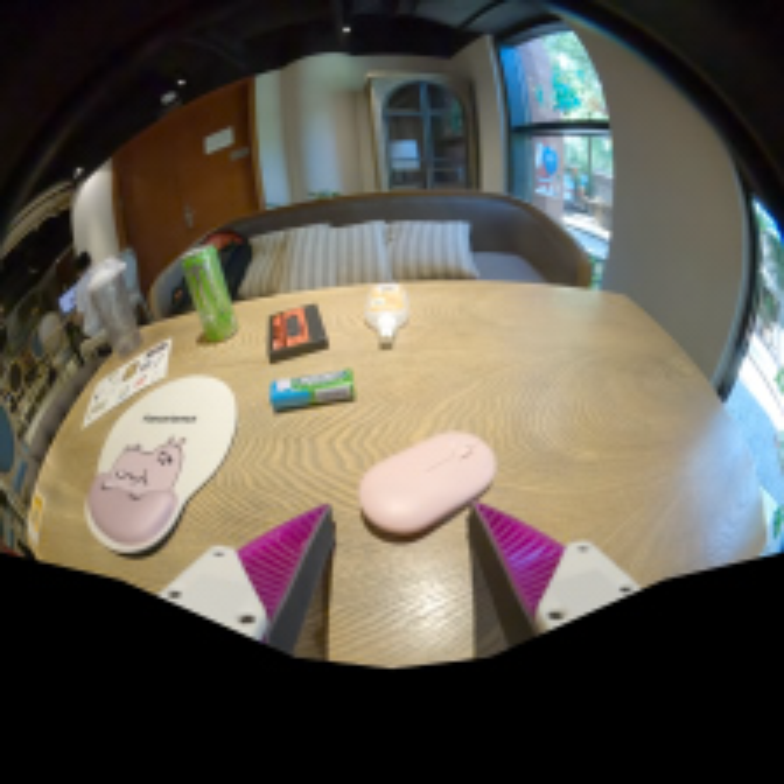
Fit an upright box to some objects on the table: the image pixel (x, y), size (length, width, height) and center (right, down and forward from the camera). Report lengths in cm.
- pink computer mouse: [418, 488], [10.2, 5.4, 2.2], [2.8, 6.5, 20.8] cm

